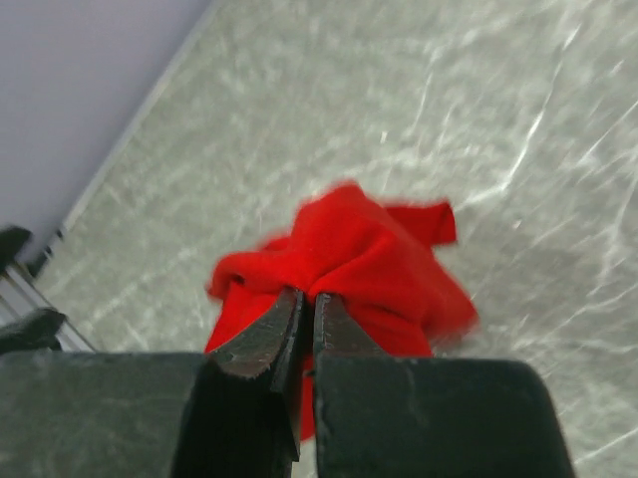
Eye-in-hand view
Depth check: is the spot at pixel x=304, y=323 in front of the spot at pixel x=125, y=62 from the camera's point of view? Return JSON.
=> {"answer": true}
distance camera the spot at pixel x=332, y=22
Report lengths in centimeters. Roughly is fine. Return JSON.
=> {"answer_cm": 51}
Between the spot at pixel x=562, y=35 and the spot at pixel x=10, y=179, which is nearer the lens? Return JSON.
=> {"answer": "spot at pixel x=562, y=35"}
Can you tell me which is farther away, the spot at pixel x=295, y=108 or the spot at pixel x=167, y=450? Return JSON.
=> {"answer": "spot at pixel x=295, y=108"}
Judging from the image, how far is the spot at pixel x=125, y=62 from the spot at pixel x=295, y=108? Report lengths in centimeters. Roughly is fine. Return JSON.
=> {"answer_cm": 26}
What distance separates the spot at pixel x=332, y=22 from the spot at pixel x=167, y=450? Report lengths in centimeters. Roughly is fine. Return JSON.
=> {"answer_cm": 57}
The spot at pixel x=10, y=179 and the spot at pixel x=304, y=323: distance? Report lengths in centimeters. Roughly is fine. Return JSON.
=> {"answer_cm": 59}
